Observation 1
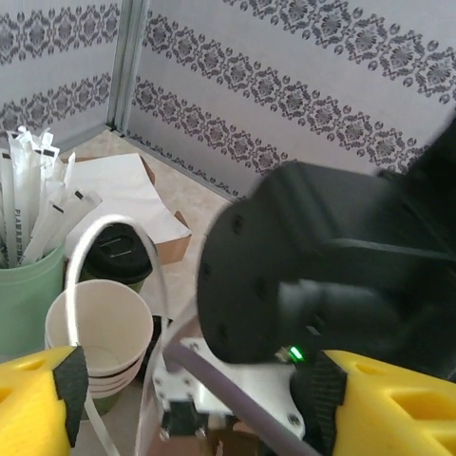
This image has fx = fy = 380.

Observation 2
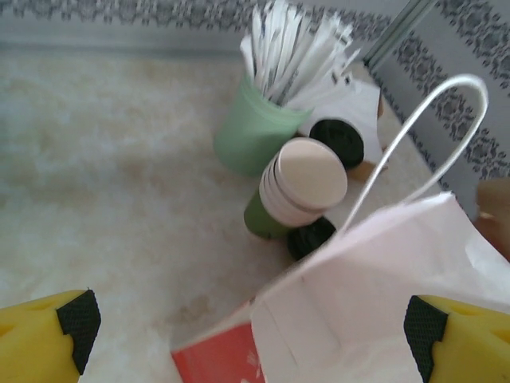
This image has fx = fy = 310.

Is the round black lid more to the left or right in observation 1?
left
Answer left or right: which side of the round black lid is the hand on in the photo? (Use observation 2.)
left
